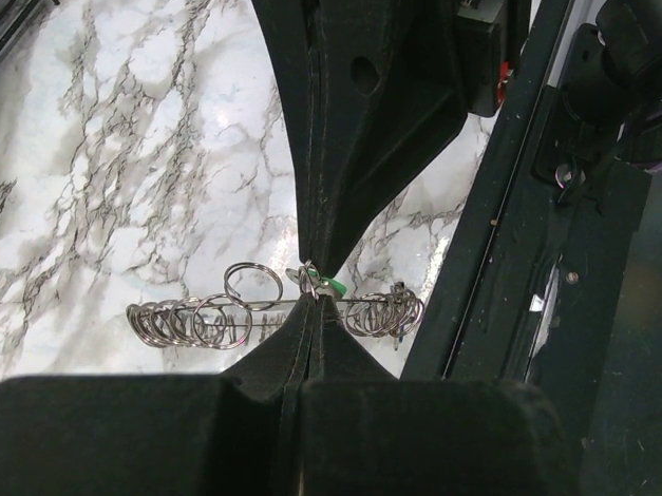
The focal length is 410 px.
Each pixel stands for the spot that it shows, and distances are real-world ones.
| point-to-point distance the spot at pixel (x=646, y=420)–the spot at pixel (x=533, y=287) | 14.2 cm |
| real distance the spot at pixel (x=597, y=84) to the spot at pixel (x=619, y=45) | 5.2 cm |
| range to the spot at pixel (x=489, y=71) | 12.3 cm |
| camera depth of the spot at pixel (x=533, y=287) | 36.9 cm |
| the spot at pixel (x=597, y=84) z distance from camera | 37.0 cm |
